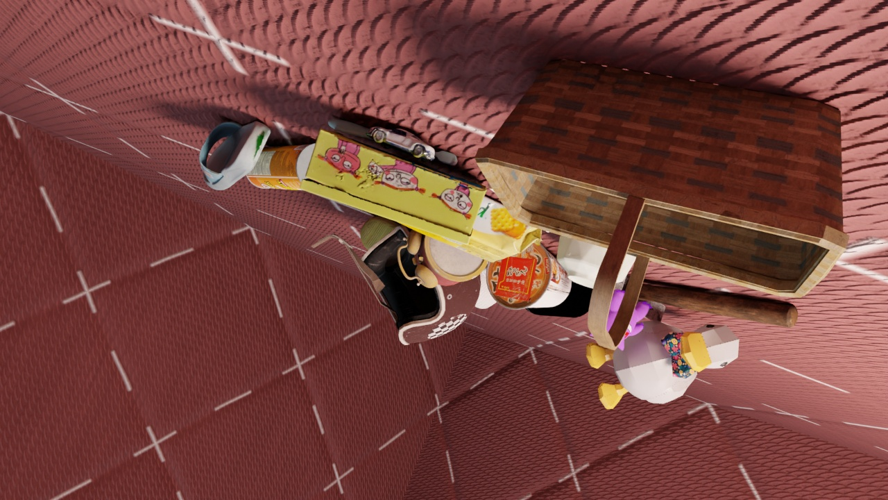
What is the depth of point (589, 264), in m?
0.910
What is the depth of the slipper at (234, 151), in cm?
105.7
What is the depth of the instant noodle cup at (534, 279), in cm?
110.5
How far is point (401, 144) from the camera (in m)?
0.807
